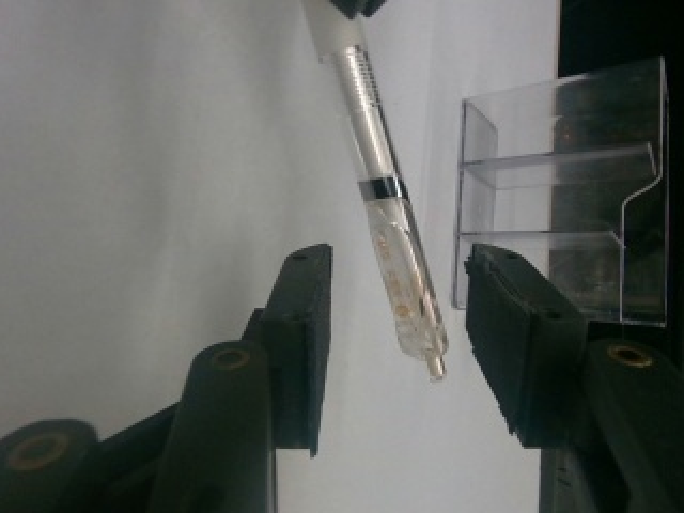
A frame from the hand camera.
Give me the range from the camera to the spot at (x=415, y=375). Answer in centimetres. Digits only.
22.7
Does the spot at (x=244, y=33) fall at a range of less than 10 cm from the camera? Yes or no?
No.
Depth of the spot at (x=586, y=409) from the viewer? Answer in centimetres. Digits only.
6.8
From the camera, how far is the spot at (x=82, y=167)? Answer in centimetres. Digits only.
10.8
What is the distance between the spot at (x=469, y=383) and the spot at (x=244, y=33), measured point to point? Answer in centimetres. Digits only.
22.4
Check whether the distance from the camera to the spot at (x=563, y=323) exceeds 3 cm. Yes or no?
Yes.
